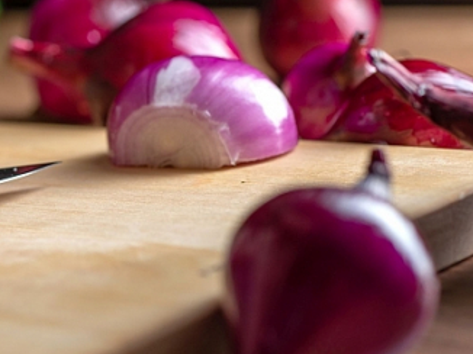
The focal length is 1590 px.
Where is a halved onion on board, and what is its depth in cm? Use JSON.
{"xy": [199, 115], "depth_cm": 60.7}
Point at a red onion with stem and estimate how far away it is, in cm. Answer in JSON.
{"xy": [322, 292], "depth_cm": 42.0}
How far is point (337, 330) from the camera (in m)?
0.42
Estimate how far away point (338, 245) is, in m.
0.42
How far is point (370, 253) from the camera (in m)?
0.42
